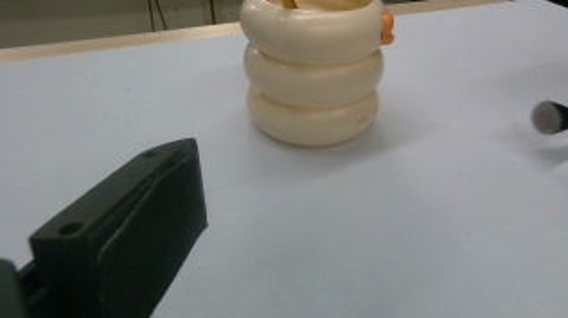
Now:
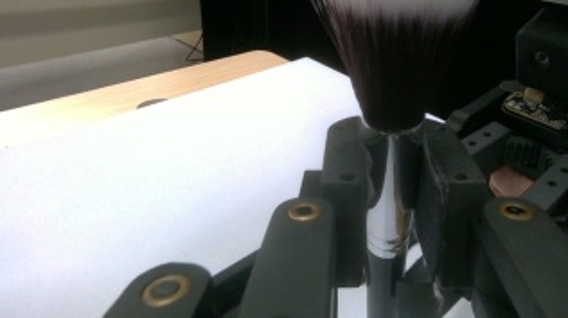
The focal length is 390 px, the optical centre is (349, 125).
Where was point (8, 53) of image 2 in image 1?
hidden
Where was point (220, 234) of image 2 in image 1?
[491, 83]
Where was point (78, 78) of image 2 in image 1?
hidden
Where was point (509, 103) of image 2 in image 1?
moved
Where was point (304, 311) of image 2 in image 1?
on the gripper
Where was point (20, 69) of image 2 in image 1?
hidden
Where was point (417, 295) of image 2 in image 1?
moved
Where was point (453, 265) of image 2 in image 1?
on the gripper
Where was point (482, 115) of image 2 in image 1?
moved
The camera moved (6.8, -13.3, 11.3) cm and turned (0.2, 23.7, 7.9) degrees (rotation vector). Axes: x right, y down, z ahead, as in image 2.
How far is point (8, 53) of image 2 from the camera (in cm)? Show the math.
Same point in image 1: hidden, so can't triangulate
Depth by eye: about 120.8 cm
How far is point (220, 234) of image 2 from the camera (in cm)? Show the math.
Same point in image 1: (491, 83)
Lens distortion: small
Corrected for the turn = (491, 83) rotated by (-0.2, -23.7, -7.9) degrees = (318, 79)
Parallax in y = 79 - 234 = -155 px
Pixels from centre = 79 - 125 = -46 px
Depth = (focal length * move down - pixels from centre * move ahead) / parallax = (390 * (-13.3) - (-46) * 11.3) / (-155) = (-5187 - (-519.8)) / (-155) = -4667.2 / (-155) = 30.1 cm
